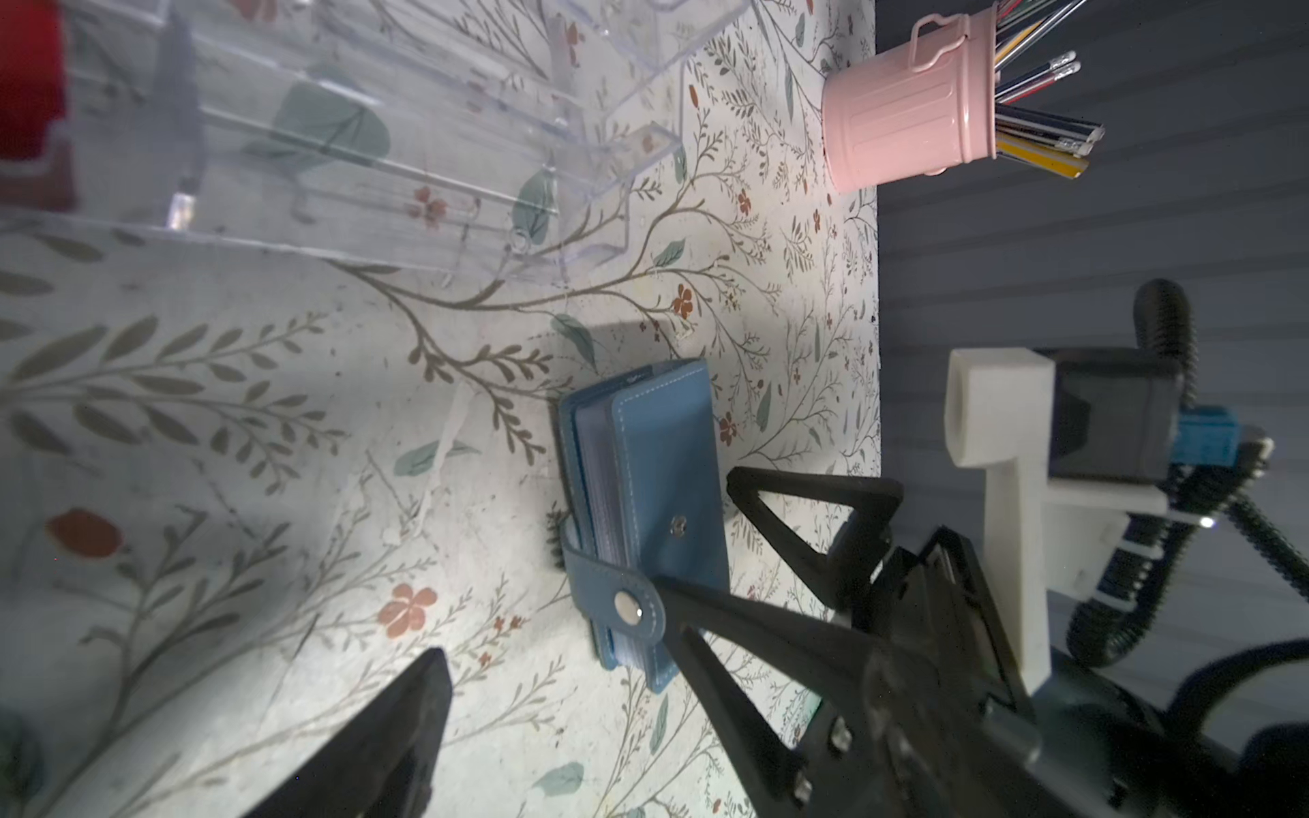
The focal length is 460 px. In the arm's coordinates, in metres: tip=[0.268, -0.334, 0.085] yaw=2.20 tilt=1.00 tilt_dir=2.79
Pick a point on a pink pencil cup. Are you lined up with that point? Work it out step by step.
Pink pencil cup: pixel (911, 103)
Where the gripper would land if lowered straight down: (460, 596)
Gap right in the picture ~ 0.305 m
Gap up in the picture ~ 0.268 m
Picture right, in the arm's axes = (cos(yaw), sin(yaw)) = (cos(2.20), sin(2.20)) = (-0.589, 0.808)
Picture up, in the arm's axes = (-sin(yaw), cos(yaw)) = (-0.808, -0.589)
Move = gap right * picture right + gap up * picture up = 0.305 * (-0.589, 0.808) + 0.268 * (-0.808, -0.589) = (-0.396, 0.089) m
Target = tip + move = (0.268, -0.334) + (-0.396, 0.089) = (-0.128, -0.245) m
Distance to move = sqrt((-0.396)**2 + 0.089**2) = 0.406 m
Lined up (within 0.02 m)? 0.406 >= 0.02, so no
